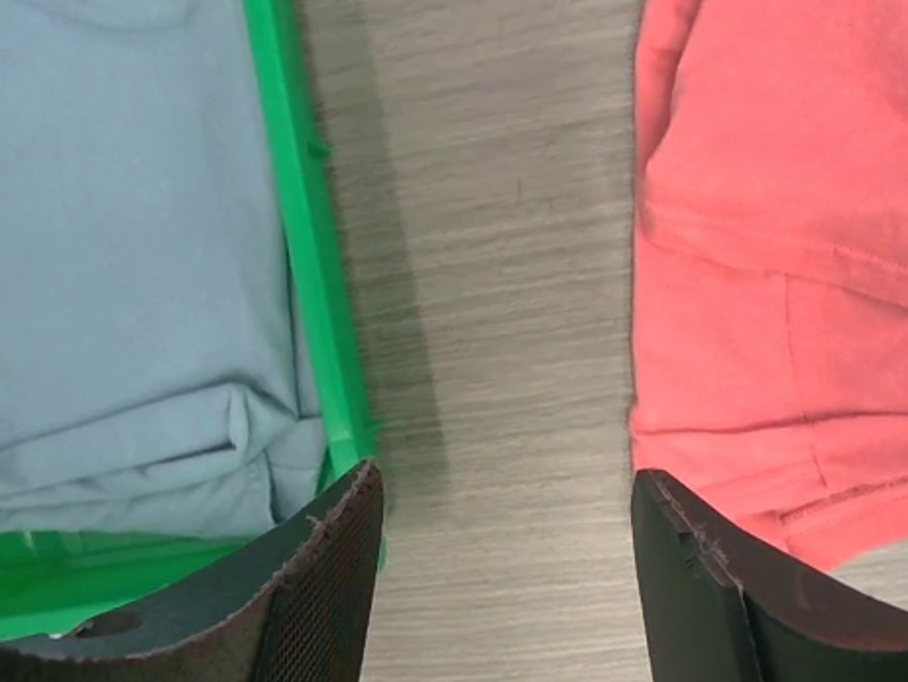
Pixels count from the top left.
With col = 1 - int(2 * x / width), which index would the coral-red cloth at (897,234) get, column 1 or column 0?
1: column 0 2: column 1
=> 1
After turning this image 90 degrees to the left, is the green tray at (20,582) in the top or bottom half?
1: bottom 2: top
=> 1
